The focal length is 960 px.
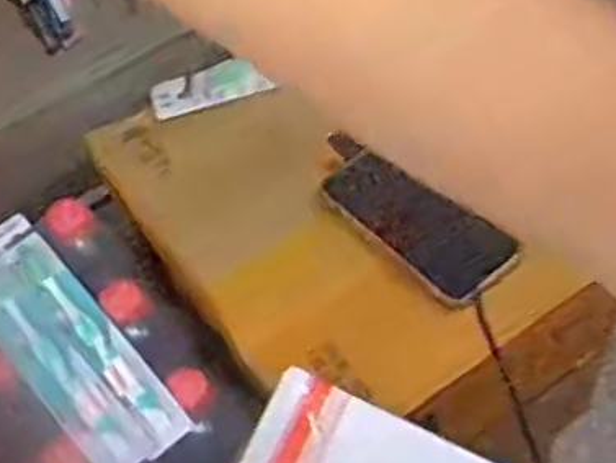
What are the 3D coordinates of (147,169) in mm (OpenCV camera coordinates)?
(-125, -48, 764)

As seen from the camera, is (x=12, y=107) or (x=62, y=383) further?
(x=12, y=107)

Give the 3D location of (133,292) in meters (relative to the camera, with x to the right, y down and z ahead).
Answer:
(-0.126, 0.044, 0.701)

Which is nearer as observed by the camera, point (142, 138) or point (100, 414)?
point (100, 414)

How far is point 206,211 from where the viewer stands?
2.489ft

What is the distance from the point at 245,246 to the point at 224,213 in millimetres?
30

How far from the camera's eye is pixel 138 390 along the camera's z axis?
2.094 ft

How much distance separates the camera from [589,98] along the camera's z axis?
29.2 centimetres

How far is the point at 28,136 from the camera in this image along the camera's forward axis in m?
0.765

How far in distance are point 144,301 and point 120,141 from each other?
5.77 inches

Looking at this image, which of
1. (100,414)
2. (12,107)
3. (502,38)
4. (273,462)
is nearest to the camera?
(502,38)

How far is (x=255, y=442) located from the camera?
526mm

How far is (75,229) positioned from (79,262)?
0.087ft

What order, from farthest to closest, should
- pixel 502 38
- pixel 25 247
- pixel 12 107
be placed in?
pixel 12 107 > pixel 25 247 > pixel 502 38

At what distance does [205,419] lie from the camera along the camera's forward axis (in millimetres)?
630

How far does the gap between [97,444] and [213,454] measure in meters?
0.074

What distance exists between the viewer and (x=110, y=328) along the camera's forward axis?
664 millimetres

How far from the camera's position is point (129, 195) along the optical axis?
774mm

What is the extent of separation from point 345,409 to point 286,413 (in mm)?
33

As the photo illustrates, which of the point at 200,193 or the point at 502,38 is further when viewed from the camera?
the point at 200,193

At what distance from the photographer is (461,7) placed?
0.293 m

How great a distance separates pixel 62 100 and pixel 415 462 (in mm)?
425

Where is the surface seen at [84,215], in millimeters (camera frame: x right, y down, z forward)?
(-167, -12, 731)
